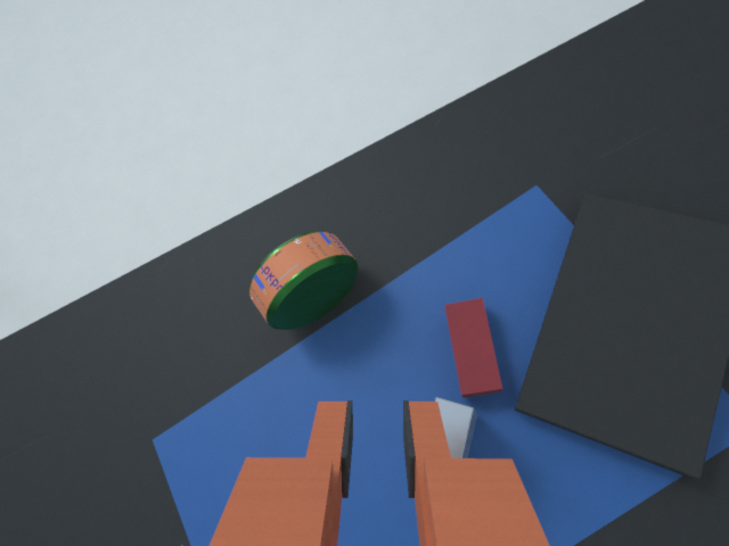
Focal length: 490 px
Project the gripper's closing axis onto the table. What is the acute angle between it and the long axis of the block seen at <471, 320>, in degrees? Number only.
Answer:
83
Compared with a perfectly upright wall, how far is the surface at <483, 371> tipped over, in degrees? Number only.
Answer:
90
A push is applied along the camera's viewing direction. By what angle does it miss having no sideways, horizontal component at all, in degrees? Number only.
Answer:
24
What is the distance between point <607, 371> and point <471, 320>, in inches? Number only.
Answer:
3.9
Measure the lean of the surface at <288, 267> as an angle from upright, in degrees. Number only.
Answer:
89
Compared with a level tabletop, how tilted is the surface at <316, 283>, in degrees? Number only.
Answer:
90
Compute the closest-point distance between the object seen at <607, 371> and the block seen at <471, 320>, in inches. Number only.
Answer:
0.5
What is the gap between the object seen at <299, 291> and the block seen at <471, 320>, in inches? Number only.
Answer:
2.9
